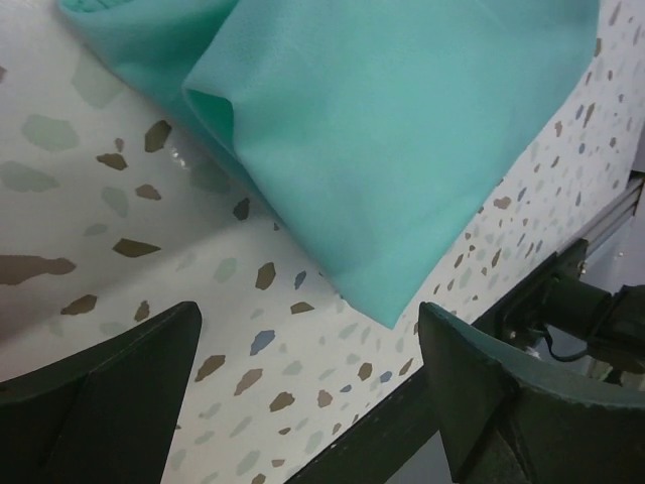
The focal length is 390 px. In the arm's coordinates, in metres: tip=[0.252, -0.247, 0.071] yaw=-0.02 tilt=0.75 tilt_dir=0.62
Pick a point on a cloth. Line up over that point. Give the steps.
Cloth: at (373, 118)
Where the gripper would land: (232, 251)
Error right in the image ≈ 0.046 m
Error up in the image ≈ 0.065 m
Image right, in the arm's axes = (cos(yaw), sin(yaw)) = (cos(-0.02), sin(-0.02)) = (1.000, -0.020)
Image up, in the arm's axes = (-sin(yaw), cos(yaw)) = (0.020, 1.000)
Move = error right · image right + error up · image up = 0.046 · (1.000, -0.020) + 0.065 · (0.020, 1.000) = (0.047, 0.064) m
New position = tip + move = (0.252, -0.247) + (0.047, 0.064) = (0.299, -0.183) m
Length of the move = √(0.047² + 0.064²) = 0.079 m
Lined up before moving (within 0.02 m)? 0.079 ≥ 0.02, so no
